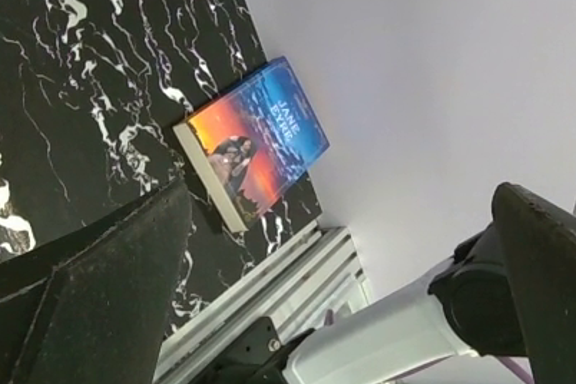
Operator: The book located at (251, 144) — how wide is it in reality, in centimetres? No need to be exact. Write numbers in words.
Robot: Fourteen centimetres
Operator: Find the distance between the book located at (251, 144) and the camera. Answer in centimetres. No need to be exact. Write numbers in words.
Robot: Sixty-nine centimetres
